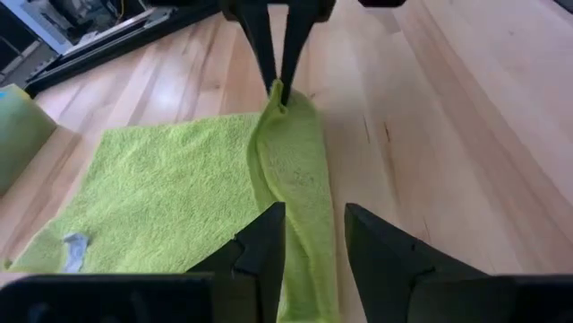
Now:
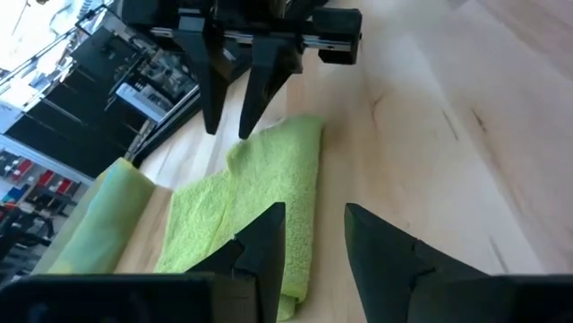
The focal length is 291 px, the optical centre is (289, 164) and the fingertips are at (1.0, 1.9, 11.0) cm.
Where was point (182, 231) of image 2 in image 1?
[105, 175]
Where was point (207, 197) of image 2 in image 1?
[141, 148]
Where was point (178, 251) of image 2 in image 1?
[96, 196]
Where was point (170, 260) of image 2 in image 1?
[85, 202]
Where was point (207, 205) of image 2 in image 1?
[139, 157]
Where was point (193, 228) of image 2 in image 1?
[119, 177]
